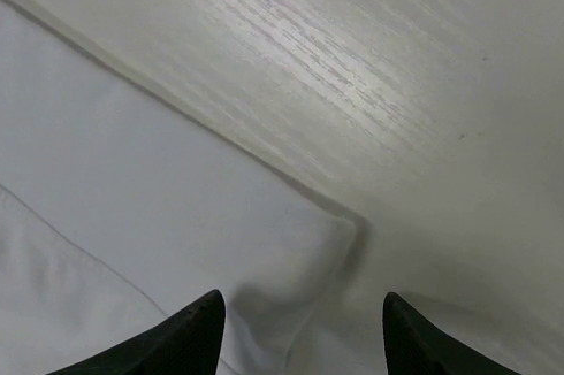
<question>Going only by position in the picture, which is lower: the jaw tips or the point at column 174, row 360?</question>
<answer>the point at column 174, row 360</answer>
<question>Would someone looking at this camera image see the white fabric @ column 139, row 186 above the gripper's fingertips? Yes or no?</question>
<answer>yes</answer>
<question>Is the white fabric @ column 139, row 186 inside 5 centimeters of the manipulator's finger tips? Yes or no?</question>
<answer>no</answer>
